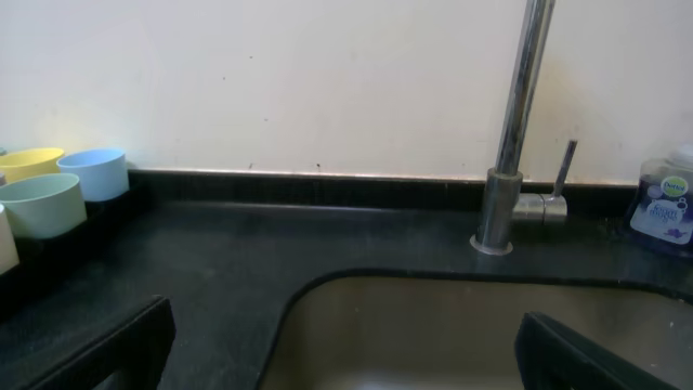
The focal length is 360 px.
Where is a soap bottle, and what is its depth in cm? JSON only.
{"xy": [657, 222], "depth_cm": 38.7}
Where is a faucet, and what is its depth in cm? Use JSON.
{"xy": [509, 205], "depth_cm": 37.2}
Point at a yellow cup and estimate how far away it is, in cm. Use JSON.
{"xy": [29, 163], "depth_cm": 46.9}
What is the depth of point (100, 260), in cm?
39.7
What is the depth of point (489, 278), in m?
0.36
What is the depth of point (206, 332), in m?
0.30
